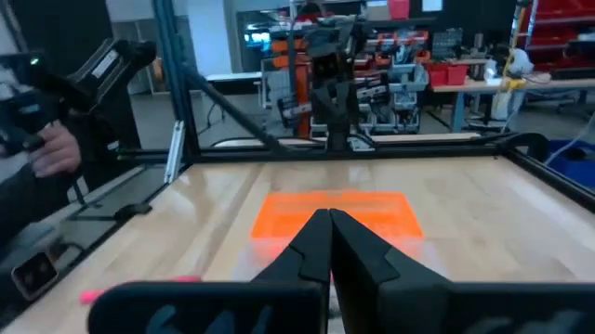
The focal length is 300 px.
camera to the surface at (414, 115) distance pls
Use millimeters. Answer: 2092
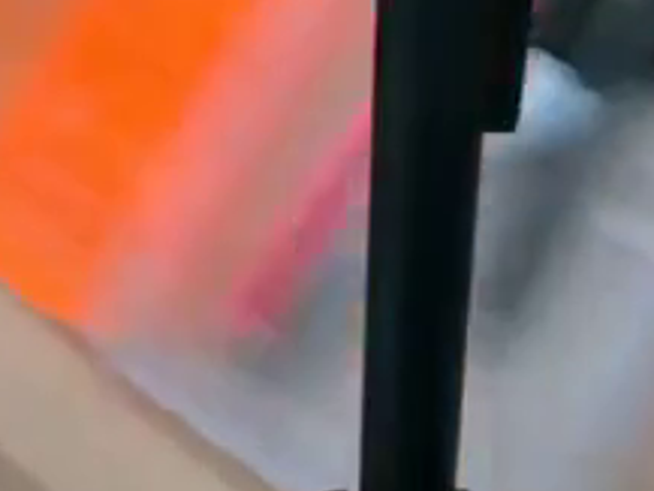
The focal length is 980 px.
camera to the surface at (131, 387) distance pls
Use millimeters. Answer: 300
